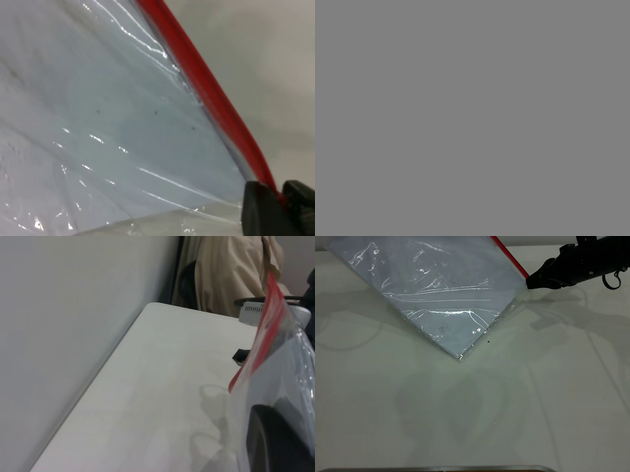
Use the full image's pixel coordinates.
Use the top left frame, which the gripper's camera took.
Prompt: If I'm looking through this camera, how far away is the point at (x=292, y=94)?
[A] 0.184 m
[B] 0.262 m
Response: A

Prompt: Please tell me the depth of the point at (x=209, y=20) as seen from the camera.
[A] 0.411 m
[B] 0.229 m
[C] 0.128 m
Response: B

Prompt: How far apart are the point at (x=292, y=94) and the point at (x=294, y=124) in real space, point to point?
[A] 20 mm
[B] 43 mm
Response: A

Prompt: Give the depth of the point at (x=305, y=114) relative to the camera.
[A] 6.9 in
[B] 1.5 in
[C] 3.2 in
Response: A

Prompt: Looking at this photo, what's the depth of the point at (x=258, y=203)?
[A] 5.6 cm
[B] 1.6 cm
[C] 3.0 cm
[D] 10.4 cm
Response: D

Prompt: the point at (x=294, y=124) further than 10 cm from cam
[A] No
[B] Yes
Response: B

